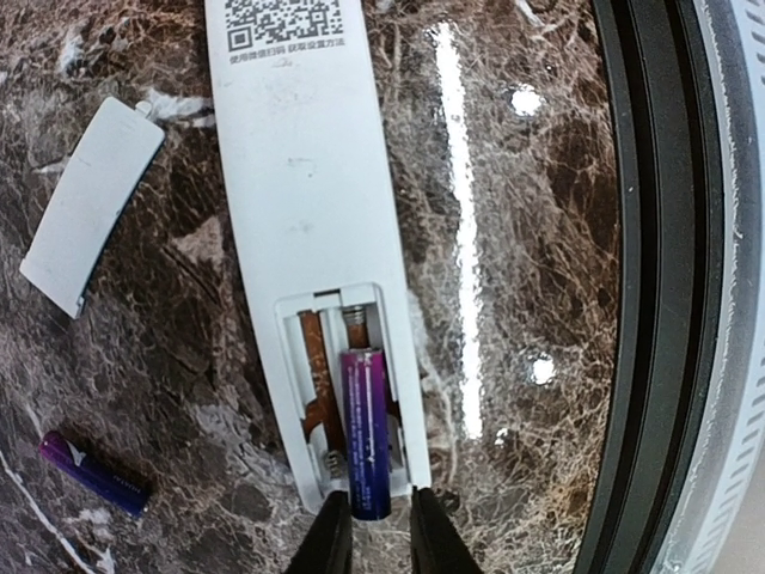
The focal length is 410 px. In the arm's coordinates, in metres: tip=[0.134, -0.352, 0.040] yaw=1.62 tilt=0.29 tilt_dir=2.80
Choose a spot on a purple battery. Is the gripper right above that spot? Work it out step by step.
Purple battery: pixel (365, 403)
Where the gripper would land: (371, 452)
Error right in the picture: about -0.004 m
Error up in the picture: about 0.029 m
Picture right, in the arm's axes = (cos(yaw), sin(yaw)) = (cos(1.62), sin(1.62)) = (-0.049, 0.999)
Picture up, in the arm's axes = (-sin(yaw), cos(yaw)) = (-0.999, -0.049)
Move = error right * picture right + error up * picture up = -0.004 * (-0.049, 0.999) + 0.029 * (-0.999, -0.049) = (-0.029, -0.005) m
Goal = tip + move = (0.134, -0.352) + (-0.029, -0.005) = (0.105, -0.357) m
Length of the move = sqrt((-0.029)^2 + (-0.005)^2) = 0.029 m
Lined up (within 0.02 m)? 0.029 >= 0.02, so no
